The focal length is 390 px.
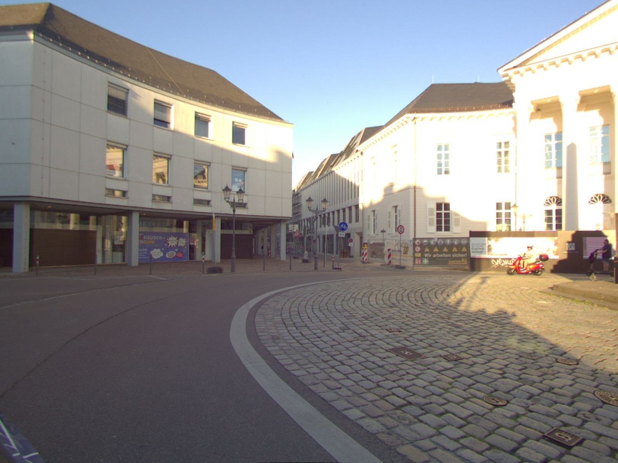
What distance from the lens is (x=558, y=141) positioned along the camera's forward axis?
3141cm

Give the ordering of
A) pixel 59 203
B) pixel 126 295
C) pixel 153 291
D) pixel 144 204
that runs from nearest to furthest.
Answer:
pixel 126 295
pixel 153 291
pixel 59 203
pixel 144 204

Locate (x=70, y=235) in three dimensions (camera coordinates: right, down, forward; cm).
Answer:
(-1477, 25, 2368)

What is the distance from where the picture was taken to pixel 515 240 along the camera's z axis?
24.0 meters

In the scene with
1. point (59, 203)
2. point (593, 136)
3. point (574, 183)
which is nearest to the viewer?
point (59, 203)

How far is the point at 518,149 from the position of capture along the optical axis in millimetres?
29793

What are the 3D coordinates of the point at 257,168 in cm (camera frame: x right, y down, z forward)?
(-419, -502, 3138)

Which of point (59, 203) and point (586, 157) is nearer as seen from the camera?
point (59, 203)

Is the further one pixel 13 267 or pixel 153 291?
pixel 13 267

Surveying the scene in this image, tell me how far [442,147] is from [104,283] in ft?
99.2

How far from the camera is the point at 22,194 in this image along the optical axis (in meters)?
18.7

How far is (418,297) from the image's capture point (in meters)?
9.52

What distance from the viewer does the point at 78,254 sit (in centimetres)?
2419

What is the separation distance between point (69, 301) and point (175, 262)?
20595 mm

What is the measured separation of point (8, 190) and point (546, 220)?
3675 cm

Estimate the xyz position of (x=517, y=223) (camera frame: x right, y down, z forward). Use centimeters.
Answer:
(1790, -62, 3332)

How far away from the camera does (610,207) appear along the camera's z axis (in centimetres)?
2923

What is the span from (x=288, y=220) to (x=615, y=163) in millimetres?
23623

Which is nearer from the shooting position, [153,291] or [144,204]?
[153,291]

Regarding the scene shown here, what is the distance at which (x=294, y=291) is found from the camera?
11546 mm

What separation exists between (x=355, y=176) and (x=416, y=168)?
15.6m

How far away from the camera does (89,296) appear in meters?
10.7

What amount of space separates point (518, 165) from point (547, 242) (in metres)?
8.44
